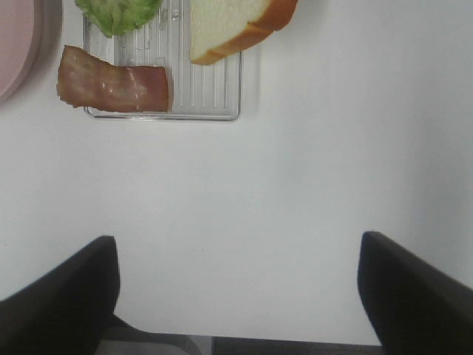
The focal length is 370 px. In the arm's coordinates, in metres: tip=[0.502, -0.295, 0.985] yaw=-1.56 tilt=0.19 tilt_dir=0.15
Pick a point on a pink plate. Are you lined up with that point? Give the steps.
Pink plate: at (20, 15)
Where the gripper would land: (237, 150)
Offset right in the picture ≈ -0.205 m
Offset up in the picture ≈ 0.124 m
Picture right, in the arm's axes = (cos(yaw), sin(yaw)) = (cos(-1.56), sin(-1.56)) = (0.011, -1.000)
Picture up, in the arm's axes = (-sin(yaw), cos(yaw)) = (1.000, 0.011)
Move = offset right × picture right + offset up × picture up = -0.205 × (0.011, -1.000) + 0.124 × (1.000, 0.011) = (0.122, 0.206) m
Target = tip + move = (0.502, -0.295) + (0.122, 0.206) = (0.624, -0.089) m
Length of the move = √(0.122² + 0.206²) = 0.239 m
Lined up (within 0.02 m)? 0.239 ≥ 0.02, so no
